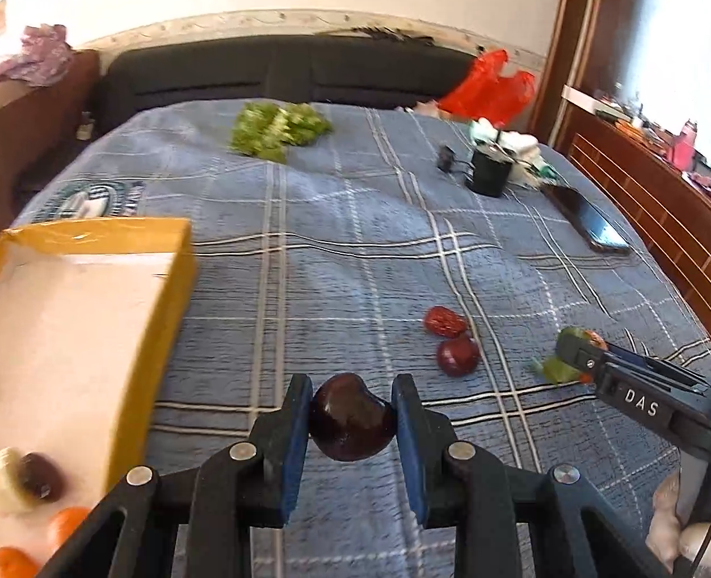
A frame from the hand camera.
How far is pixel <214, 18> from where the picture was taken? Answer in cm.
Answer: About 113.6 cm.
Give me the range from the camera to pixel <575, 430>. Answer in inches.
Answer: Its depth is about 7.4 in.
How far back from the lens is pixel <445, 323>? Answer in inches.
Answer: 9.2 in.
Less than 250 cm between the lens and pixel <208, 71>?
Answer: yes
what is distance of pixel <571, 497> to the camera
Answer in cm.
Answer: It's about 5.4 cm away.
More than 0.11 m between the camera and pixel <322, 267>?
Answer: yes
